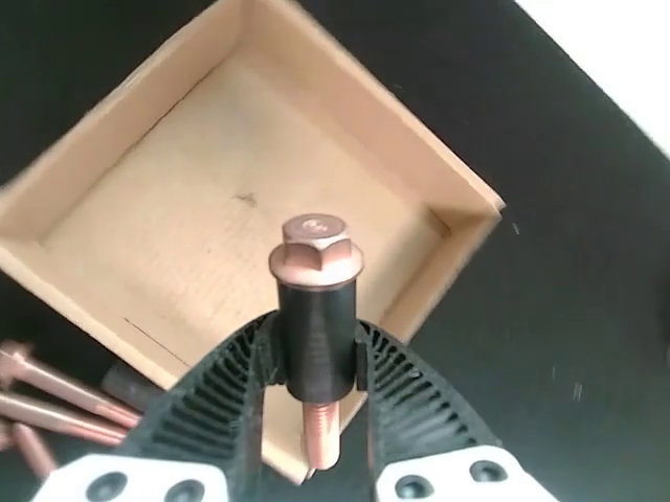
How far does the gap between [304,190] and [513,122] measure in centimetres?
13.4

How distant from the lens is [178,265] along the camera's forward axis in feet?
0.741

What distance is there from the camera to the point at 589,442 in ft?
0.882

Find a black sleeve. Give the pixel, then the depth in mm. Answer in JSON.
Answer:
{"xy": [314, 336], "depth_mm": 109}

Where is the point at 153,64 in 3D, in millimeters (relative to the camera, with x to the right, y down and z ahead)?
(-81, -78, 198)

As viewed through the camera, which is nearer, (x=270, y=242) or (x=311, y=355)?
(x=311, y=355)

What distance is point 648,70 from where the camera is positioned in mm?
283

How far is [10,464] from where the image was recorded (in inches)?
7.91

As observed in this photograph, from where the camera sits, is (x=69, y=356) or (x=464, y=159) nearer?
(x=69, y=356)

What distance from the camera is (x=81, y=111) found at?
0.745ft

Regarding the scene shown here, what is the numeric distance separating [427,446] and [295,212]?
6.78 inches

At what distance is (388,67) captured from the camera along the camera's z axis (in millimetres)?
267

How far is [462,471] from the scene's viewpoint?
7.7cm

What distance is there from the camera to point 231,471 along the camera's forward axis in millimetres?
77

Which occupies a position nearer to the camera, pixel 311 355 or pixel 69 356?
pixel 311 355

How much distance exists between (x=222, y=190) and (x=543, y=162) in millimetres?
187

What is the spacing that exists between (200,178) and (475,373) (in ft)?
0.582

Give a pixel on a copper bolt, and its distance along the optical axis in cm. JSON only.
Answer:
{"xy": [316, 253], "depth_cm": 9.9}

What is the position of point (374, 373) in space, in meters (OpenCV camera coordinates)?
(0.006, 0.027, 0.104)
